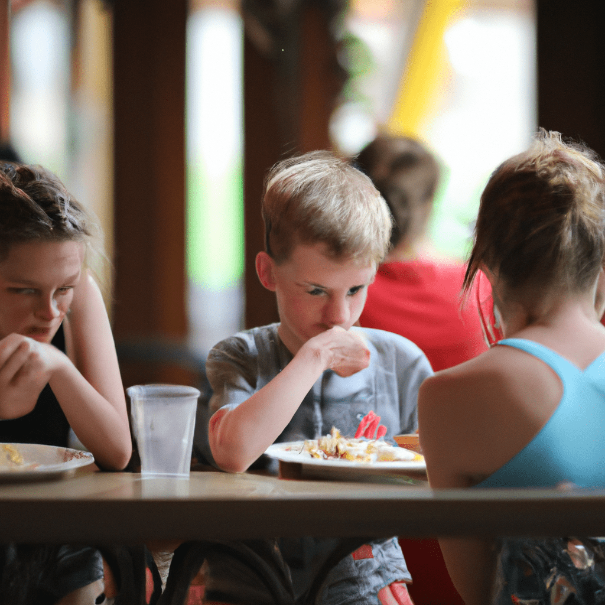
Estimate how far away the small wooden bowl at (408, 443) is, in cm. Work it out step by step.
Edge pixels: (393, 438), (418, 438)
Physical span ≈ 3.2 cm
Span in the image = 418 - 393 = 25 px
Focal length ≈ 4390 px
Depth = focal length × physical span / span in the image = 4390 × 3.2 / 25 = 561.9 cm
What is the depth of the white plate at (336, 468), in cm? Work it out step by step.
Edge pixels: (269, 457), (424, 461)
Physical span ≈ 18.6 cm
Span in the image = √((424 - 269)² + (461 - 457)²) = 155 px
Depth = focal length × physical span / span in the image = 4390 × 18.6 / 155 = 526.8 cm
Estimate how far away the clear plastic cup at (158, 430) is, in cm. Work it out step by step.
Edge pixels: (163, 384), (163, 476)
Physical span ≈ 11.0 cm
Span in the image = 476 - 384 = 92 px
Depth = focal length × physical span / span in the image = 4390 × 11.0 / 92 = 524.9 cm
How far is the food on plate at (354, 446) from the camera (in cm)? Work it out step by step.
Edge pixels: (301, 446), (423, 456)
Physical span ≈ 14.7 cm
Span in the image = √((423 - 301)² + (456 - 446)²) = 122 px
Depth = focal length × physical span / span in the image = 4390 × 14.7 / 122 = 529.0 cm
